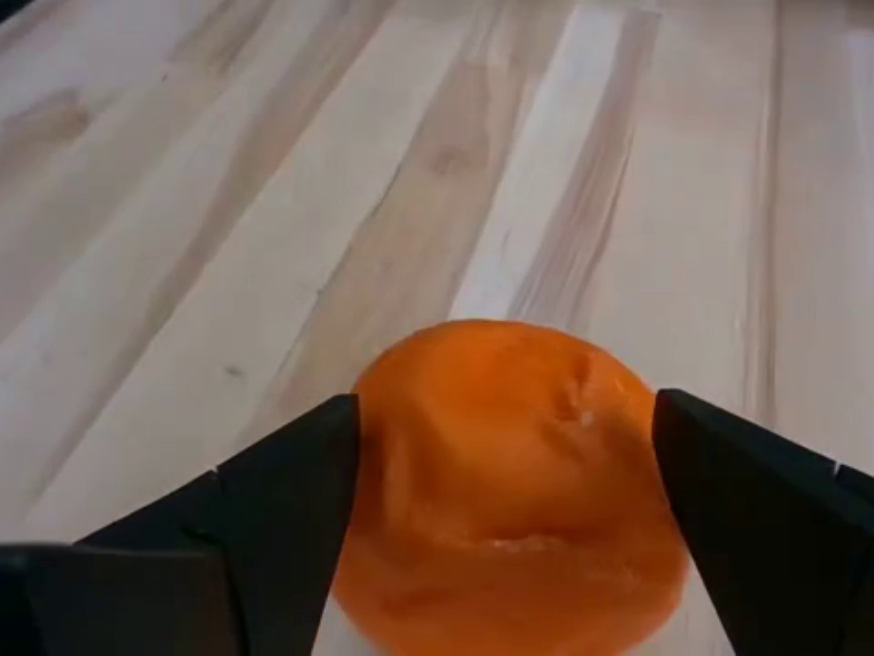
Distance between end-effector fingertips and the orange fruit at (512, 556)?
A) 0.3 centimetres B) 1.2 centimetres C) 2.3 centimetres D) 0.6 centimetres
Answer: C) 2.3 centimetres
